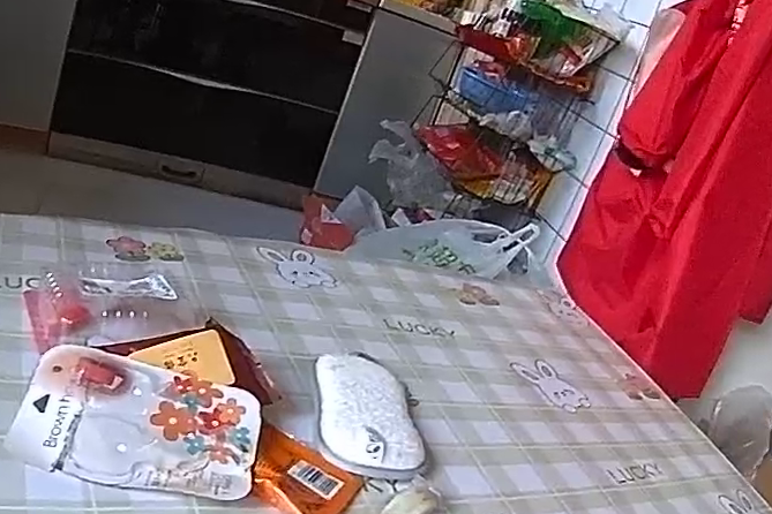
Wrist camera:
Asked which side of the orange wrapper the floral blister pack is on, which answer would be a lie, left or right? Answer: right
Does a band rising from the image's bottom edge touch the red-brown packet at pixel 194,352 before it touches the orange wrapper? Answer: no
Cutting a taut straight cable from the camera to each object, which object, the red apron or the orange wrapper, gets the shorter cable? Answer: the orange wrapper
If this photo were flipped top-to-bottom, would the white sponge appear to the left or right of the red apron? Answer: left
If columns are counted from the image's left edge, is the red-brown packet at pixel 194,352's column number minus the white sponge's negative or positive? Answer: negative
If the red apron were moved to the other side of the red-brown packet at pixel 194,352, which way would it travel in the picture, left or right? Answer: left
